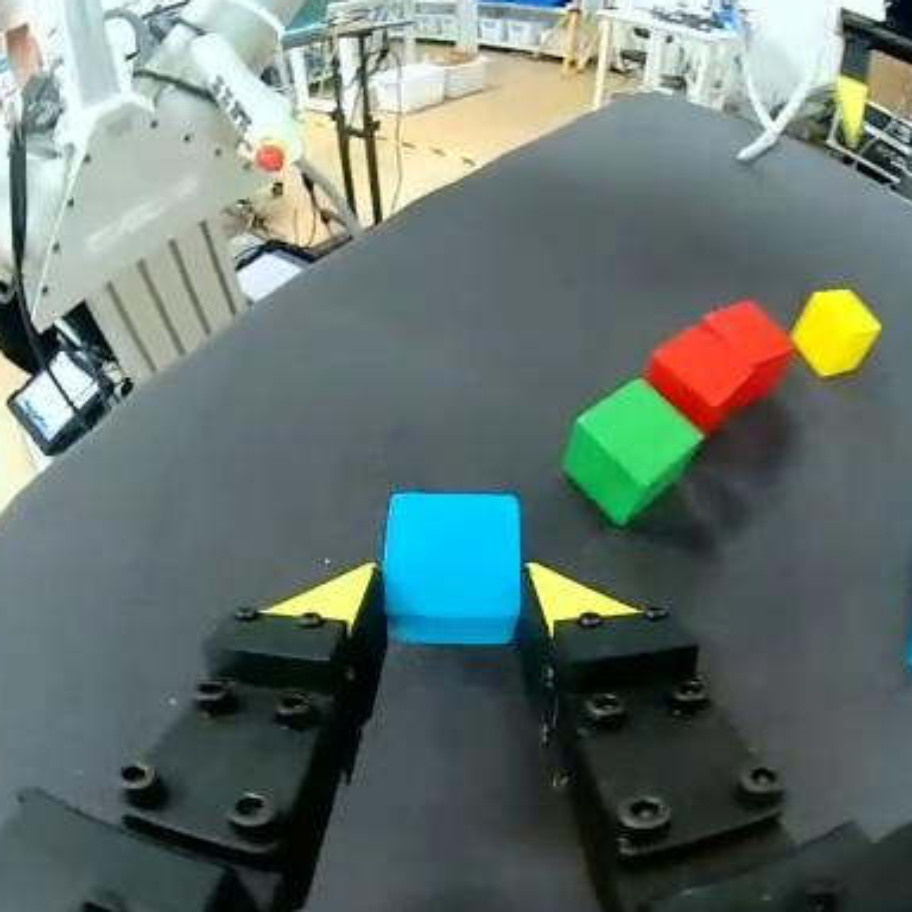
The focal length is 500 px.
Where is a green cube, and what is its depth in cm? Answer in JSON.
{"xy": [630, 447], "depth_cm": 14.4}
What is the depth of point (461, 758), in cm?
11.0
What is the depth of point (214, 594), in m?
0.14
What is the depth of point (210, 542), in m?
0.15
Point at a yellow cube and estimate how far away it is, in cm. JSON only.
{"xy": [837, 333], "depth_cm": 19.0}
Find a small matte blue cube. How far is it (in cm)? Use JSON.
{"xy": [450, 542], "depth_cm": 11.0}
